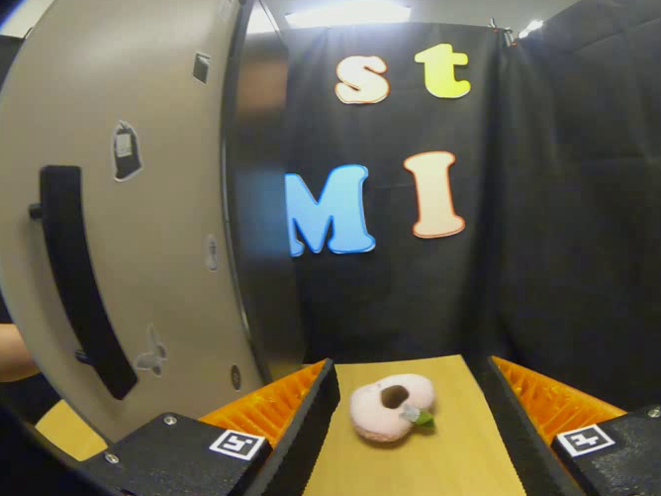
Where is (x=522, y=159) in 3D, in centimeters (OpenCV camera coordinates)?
(59.1, -31.1, 81.6)

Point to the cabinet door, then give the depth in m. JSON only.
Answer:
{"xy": [149, 155], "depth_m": 0.257}

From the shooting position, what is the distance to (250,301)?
0.47 m

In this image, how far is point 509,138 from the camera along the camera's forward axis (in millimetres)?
870

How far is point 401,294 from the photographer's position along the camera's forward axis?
3.176 ft

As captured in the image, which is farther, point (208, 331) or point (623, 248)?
point (623, 248)

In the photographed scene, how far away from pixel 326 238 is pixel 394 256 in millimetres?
227

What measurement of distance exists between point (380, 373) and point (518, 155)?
2.808ft

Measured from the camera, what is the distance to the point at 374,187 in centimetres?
100.1

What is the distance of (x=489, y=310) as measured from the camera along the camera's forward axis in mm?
935

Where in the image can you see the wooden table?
(407, 492)

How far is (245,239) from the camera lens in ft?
1.55

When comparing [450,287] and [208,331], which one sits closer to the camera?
[208,331]

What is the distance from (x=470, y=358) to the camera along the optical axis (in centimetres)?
96.1

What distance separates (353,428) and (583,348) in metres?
0.61

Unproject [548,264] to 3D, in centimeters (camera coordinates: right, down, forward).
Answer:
(59.6, 6.6, 72.4)

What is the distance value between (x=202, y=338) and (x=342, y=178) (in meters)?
0.80

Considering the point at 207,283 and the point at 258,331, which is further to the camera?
the point at 258,331

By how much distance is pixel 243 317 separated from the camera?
18.11 inches

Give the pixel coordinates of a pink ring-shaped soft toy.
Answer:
(392, 409)
